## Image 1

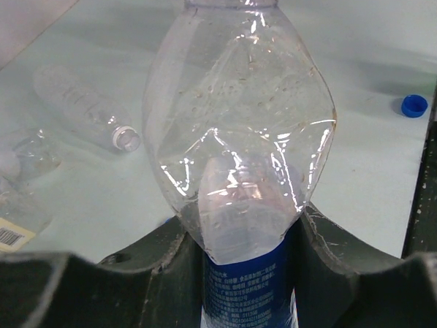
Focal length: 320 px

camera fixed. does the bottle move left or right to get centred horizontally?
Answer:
Right
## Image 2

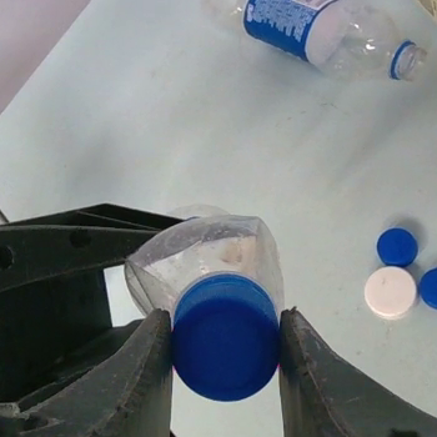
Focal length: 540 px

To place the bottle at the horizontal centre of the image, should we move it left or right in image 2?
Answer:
Left
